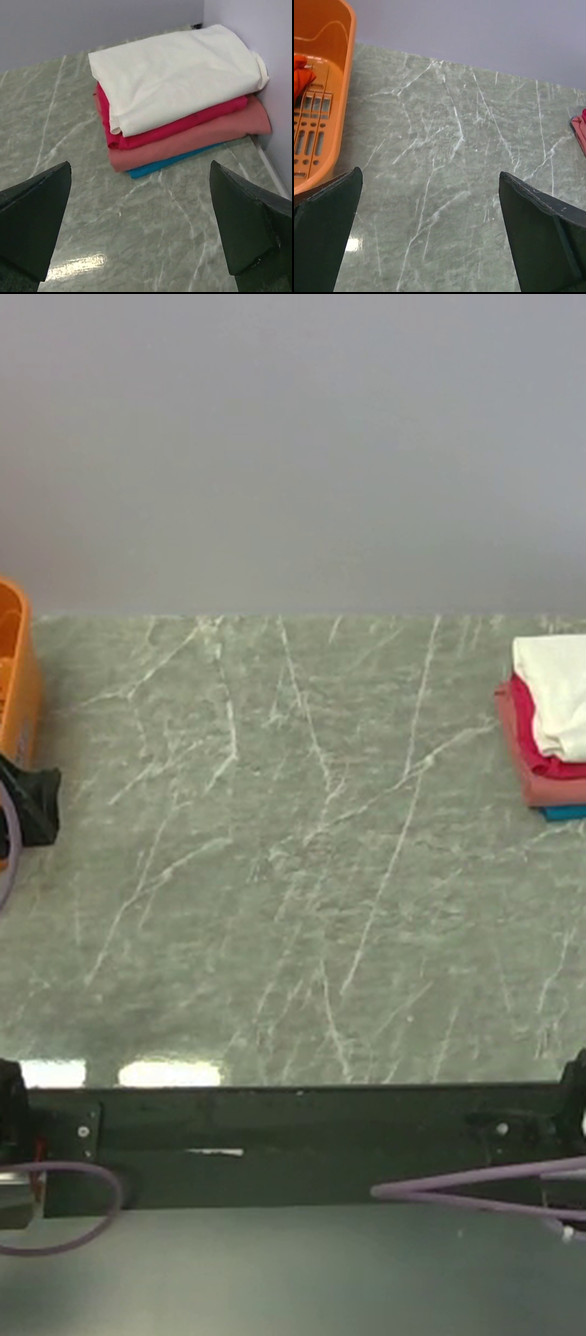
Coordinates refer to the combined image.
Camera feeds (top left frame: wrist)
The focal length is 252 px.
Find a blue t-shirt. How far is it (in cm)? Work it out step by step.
Pixel: (155, 167)
Opposite edges: (130, 175), (219, 145)
Apparent size = sqrt((219 - 130)**2 + (175 - 145)**2) = 94 px
True size ~ 17.0 cm
Distance from the camera = focal length * true size / apparent size = 252 * 17.0 / 94 = 45.6 cm
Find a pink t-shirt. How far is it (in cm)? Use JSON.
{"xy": [194, 142], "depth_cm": 41.8}
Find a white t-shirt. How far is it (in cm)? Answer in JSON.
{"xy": [174, 69], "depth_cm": 45.0}
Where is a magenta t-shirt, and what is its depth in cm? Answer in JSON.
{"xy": [155, 132], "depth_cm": 40.4}
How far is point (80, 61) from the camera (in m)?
0.611
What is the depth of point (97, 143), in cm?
48.7
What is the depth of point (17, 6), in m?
0.514
